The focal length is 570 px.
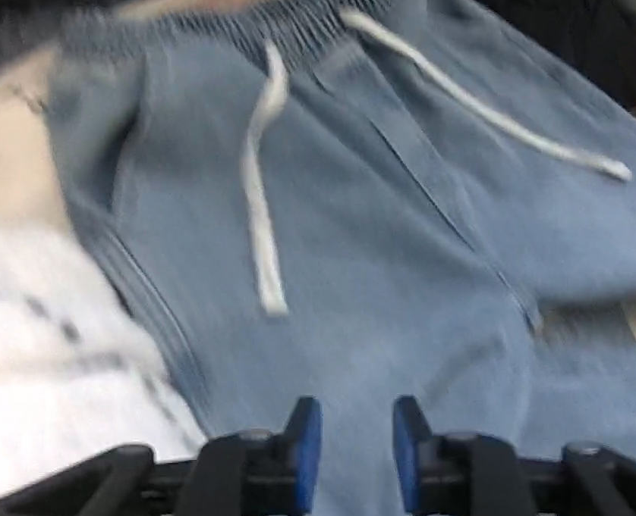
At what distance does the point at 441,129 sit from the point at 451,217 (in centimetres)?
7.9

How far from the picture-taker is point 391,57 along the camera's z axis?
16.29 inches

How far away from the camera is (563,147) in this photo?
17.37 inches

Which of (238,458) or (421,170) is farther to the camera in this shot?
(421,170)

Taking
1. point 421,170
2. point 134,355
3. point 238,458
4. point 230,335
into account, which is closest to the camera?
point 238,458

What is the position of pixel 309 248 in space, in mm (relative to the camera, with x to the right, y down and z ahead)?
(-6, -6, 376)

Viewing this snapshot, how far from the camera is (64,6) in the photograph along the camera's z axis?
14.38 inches

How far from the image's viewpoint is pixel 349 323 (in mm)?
367

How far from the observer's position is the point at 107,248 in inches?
11.81

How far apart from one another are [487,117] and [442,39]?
0.084 m

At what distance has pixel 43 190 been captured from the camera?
325 millimetres

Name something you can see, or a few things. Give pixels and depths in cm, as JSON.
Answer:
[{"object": "white drawstring", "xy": [265, 248], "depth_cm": 35.2}]

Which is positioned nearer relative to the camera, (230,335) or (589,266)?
(230,335)

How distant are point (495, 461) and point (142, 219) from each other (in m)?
0.262

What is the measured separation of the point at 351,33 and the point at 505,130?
0.147 m

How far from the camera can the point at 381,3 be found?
16.08 inches

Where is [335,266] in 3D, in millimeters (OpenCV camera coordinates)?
(12, 6, 381)

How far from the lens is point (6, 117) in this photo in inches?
12.90
